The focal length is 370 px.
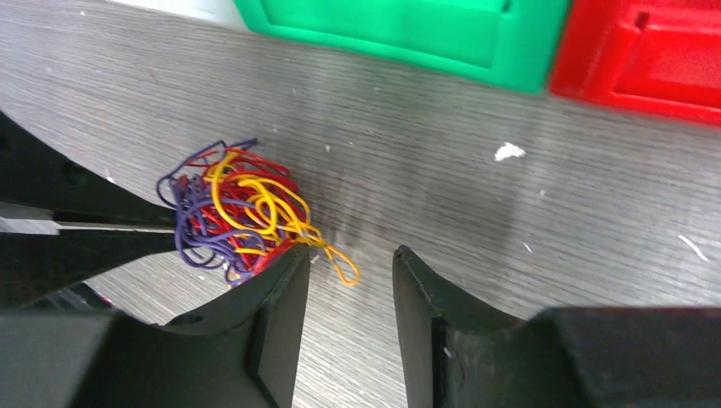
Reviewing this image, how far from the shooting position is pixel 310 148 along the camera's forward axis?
0.612 feet

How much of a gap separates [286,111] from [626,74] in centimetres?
14.6

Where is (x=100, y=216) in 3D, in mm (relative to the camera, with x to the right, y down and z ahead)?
(-89, 3, 127)

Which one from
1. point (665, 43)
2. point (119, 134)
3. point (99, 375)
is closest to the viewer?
point (99, 375)

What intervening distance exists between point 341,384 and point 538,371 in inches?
6.97

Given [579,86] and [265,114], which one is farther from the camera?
[265,114]

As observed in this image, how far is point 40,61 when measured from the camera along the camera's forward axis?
1.031 feet

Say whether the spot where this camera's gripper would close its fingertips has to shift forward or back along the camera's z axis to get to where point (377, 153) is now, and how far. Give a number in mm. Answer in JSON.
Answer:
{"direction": "forward", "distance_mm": 20}

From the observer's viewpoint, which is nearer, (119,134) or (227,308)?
(227,308)

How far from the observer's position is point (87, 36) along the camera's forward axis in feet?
0.90

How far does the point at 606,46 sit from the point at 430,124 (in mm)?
75

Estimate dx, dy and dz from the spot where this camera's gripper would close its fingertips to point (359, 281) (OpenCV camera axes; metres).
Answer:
(0.005, 0.018, 0.032)

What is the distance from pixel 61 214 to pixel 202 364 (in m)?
0.10

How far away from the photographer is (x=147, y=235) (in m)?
0.15

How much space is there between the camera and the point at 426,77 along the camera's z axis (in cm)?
15.4

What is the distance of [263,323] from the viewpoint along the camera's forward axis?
0.244 feet

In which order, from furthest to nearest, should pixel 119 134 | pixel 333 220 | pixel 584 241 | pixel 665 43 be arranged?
pixel 119 134 > pixel 333 220 > pixel 584 241 > pixel 665 43

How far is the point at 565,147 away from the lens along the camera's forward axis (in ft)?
0.43

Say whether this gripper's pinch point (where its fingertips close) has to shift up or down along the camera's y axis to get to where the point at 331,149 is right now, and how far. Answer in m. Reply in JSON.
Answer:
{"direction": "up", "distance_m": 0.047}

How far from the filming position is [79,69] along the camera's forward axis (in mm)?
285

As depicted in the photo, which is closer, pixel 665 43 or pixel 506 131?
pixel 665 43

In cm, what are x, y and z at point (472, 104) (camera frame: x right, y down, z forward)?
(4.6, -4.1, 14.6)

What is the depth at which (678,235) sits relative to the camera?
11.9 cm

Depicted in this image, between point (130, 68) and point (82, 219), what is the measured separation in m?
0.18

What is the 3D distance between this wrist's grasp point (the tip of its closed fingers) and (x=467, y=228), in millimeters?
50

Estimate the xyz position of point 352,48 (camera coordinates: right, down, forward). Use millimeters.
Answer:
(-1, -59, 135)
